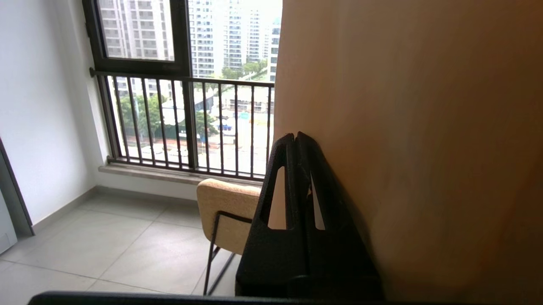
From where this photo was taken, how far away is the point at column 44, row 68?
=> 1.89 m
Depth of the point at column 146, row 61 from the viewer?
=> 2.04 m
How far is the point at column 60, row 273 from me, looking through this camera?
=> 1.66 m
